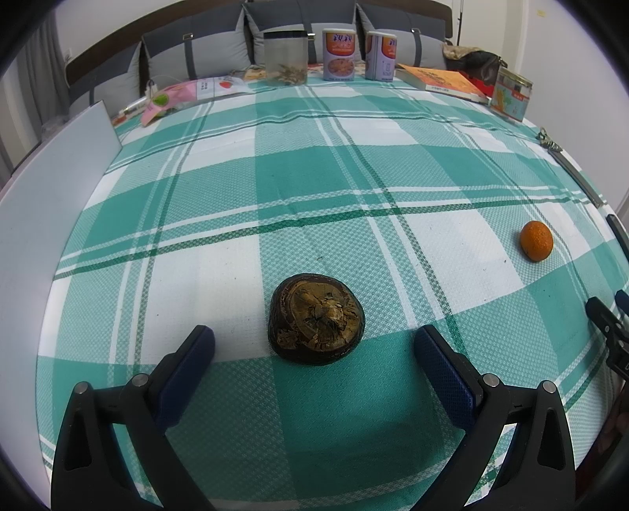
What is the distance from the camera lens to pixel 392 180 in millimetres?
178

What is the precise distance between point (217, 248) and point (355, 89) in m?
0.38

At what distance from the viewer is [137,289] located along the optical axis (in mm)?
127

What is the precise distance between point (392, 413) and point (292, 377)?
0.156 feet

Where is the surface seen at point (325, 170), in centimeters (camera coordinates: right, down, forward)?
(1.1, -7.2, 18.6)

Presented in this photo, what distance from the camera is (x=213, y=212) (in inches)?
6.41

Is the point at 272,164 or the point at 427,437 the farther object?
the point at 272,164

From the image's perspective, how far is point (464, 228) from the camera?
14.8 centimetres

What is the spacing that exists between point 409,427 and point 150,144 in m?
0.40

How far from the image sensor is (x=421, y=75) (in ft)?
1.27

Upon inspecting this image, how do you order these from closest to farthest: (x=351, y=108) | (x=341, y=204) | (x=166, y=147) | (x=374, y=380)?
(x=374, y=380)
(x=341, y=204)
(x=166, y=147)
(x=351, y=108)

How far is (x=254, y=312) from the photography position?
0.12m

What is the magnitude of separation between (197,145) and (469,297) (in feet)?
0.96

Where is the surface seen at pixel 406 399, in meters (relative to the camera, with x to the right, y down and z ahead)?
(0.042, 0.062, 0.090)

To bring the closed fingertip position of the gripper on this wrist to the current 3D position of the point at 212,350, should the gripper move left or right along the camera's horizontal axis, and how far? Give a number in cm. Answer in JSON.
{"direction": "left", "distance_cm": 4.7}

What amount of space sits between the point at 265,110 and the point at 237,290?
271 millimetres

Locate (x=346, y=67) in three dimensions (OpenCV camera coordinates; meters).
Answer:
(0.067, -0.371, 0.357)

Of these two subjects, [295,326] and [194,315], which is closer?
[295,326]

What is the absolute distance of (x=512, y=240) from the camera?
141 millimetres

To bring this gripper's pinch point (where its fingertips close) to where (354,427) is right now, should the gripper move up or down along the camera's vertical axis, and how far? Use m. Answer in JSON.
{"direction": "down", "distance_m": 0.036}

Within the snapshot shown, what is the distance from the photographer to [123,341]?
10.6 centimetres

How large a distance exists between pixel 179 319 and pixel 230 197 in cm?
9.7

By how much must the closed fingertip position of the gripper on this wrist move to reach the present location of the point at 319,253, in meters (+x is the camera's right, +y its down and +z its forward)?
(0.005, -0.039, 0.008)

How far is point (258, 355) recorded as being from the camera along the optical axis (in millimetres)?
105

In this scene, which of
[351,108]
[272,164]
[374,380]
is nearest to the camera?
[374,380]

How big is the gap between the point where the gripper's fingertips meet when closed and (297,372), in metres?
0.03
